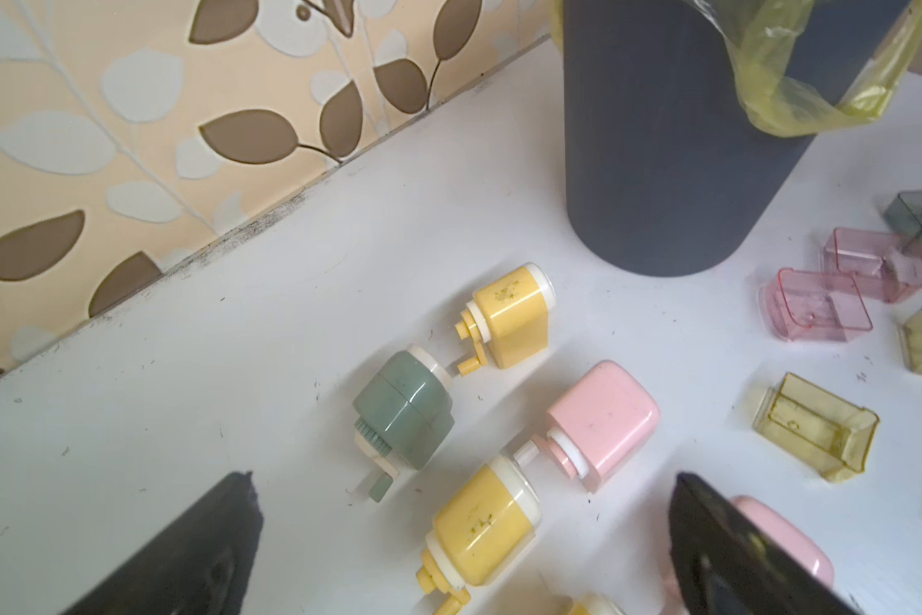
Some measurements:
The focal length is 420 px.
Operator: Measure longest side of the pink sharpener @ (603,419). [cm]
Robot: 7.6
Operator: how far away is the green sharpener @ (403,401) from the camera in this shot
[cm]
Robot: 30.8
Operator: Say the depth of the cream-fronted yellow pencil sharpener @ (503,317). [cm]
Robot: 33.3
